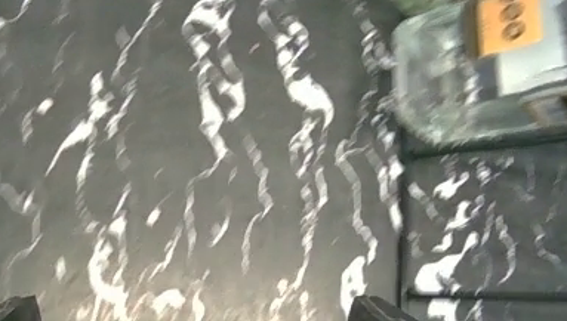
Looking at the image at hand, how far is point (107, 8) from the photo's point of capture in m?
0.390

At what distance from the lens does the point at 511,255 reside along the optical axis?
408 millimetres

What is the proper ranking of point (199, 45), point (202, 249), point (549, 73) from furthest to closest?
point (199, 45) → point (202, 249) → point (549, 73)

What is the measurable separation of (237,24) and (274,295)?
168mm

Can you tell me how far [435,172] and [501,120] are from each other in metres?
0.060

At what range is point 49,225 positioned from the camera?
34.6cm

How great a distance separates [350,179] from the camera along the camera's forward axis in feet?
1.301

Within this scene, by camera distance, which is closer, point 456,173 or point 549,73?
point 549,73

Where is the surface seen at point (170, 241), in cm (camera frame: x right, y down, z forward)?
(-6.5, 4.6, 36.0)

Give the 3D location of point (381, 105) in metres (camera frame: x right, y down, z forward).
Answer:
(0.059, -0.033, 0.415)

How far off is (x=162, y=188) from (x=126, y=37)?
9.6 centimetres

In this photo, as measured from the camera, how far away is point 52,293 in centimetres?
33.6

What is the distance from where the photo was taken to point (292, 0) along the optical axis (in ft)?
1.380

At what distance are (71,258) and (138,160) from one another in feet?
0.224

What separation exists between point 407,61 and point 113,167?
0.177 meters

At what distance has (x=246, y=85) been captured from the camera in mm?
397

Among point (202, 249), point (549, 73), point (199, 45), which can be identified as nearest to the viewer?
point (549, 73)

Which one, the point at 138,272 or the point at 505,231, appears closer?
the point at 138,272

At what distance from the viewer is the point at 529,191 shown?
423 mm

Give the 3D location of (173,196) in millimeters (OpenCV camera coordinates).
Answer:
(-64, 21, 368)

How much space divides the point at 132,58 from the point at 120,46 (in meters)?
0.010

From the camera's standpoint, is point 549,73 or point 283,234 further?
point 283,234

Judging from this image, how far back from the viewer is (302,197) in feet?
1.267
